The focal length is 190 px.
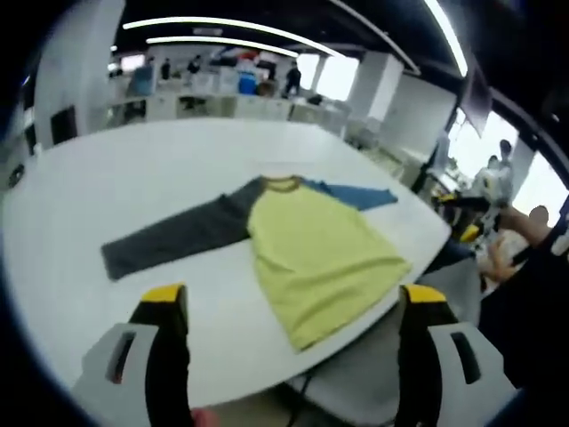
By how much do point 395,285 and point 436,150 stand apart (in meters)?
0.899

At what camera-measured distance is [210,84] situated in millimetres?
1786

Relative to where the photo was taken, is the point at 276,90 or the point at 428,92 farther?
the point at 428,92

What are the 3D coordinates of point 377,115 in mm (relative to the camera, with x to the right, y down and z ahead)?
(2066, -2251, 3822)

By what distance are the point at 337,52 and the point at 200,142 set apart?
5.736m

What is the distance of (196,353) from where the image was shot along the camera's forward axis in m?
0.177

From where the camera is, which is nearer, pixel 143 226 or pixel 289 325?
pixel 289 325

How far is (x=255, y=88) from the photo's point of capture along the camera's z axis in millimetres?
2148

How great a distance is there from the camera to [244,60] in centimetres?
446.5

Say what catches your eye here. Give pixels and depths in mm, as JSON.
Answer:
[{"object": "white table", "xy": [133, 169], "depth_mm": 430}]

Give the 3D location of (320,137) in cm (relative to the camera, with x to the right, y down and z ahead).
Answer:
(18.1, -44.8, 112.2)

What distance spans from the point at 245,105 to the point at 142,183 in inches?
84.32

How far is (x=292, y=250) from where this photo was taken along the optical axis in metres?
0.374

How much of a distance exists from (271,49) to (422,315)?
6926mm

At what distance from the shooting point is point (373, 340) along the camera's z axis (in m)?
0.255

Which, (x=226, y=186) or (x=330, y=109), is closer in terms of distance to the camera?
(x=226, y=186)

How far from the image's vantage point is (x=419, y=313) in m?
0.067

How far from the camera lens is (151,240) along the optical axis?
0.947 ft
